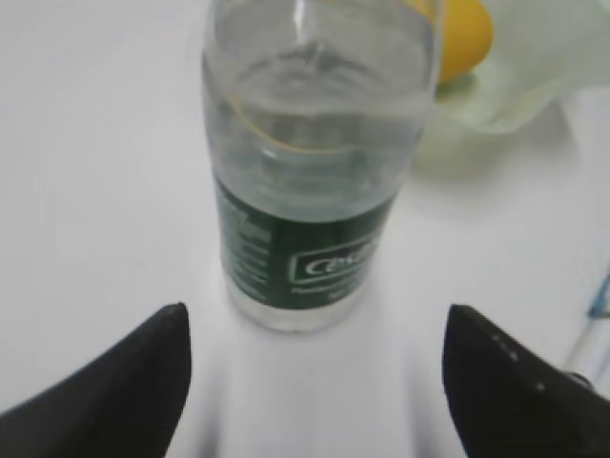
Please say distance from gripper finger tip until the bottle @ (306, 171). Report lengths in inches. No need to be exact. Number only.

2

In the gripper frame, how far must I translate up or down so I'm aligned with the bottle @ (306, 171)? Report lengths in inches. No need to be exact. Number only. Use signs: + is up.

2

